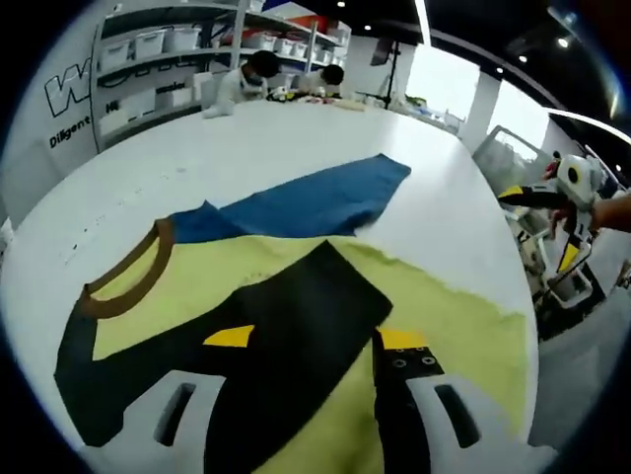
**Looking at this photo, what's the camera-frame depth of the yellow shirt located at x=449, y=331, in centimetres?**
14.6 centimetres

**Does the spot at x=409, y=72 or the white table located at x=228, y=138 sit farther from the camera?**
the spot at x=409, y=72

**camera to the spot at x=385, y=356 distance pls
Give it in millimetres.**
81 millimetres

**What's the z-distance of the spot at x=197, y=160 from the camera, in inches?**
12.8 inches

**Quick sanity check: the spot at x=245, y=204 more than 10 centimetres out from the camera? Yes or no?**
yes

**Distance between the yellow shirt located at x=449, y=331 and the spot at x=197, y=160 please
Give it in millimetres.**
448 millimetres

